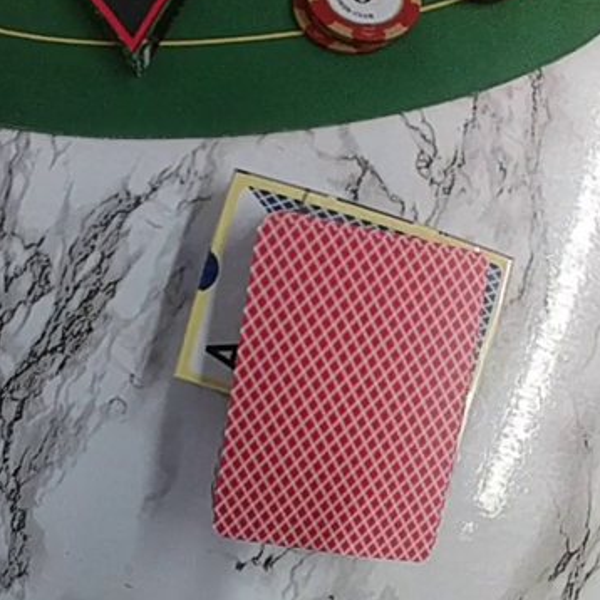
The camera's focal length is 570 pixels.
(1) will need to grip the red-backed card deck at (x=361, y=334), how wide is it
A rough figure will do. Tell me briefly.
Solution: I'd estimate 6 cm.
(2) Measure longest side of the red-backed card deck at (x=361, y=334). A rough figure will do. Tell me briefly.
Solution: 9 cm end to end.
